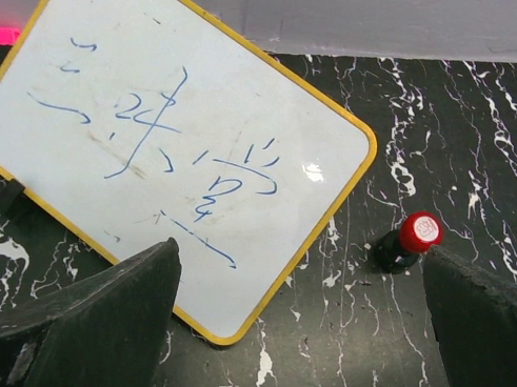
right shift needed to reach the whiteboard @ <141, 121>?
no
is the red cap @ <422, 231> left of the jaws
no
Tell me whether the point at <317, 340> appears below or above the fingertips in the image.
below
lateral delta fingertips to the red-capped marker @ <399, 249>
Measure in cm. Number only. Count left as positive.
-9.1
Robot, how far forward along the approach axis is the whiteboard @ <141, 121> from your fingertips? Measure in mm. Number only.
180
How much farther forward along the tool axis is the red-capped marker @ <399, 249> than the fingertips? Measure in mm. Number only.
136
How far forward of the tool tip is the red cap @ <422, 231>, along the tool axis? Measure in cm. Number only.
12.9
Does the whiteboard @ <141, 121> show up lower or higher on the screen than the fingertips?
higher
